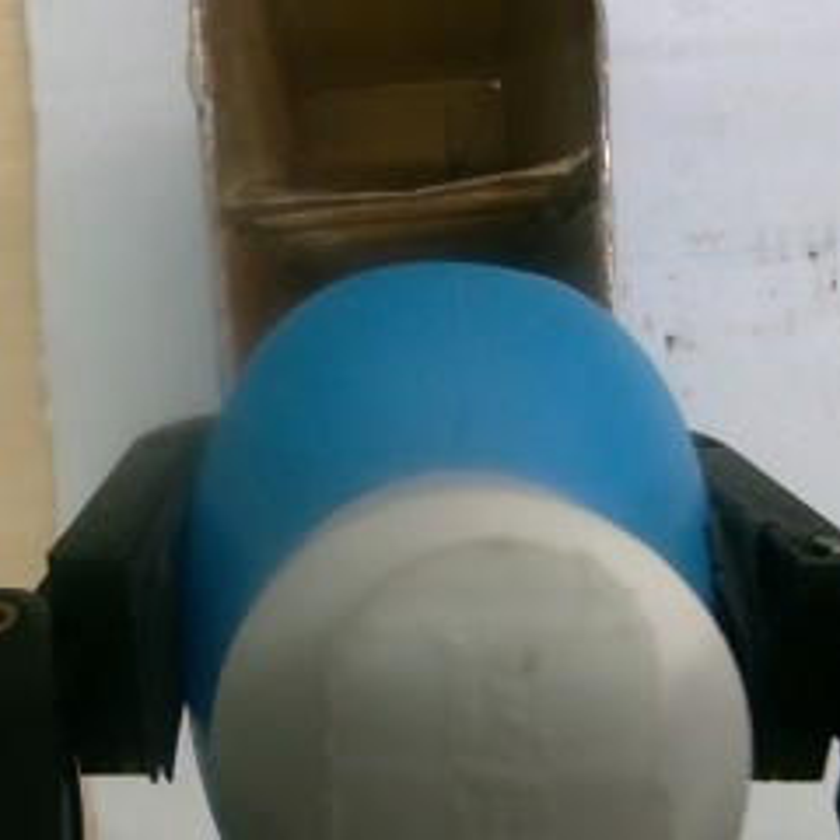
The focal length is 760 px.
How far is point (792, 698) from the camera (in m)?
0.076
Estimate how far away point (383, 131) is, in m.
0.358
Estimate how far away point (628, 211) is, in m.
0.357
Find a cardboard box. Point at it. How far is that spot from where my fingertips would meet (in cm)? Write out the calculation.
Where the fingertips would meet: pixel (412, 471), depth ≈ 11.4 cm
Cardboard box: pixel (404, 145), depth ≈ 35.8 cm
Ahead = object depth − fingertip depth = 35.8 − 11.4 = 24.4 cm
Right of the fingertips ≈ 1.7 cm
Down from the fingertips ≈ -13.7 cm
Distance = √(ahead² + right² + down²) = √(24.4² + 1.7² + (-13.7)²) = 28.0 cm
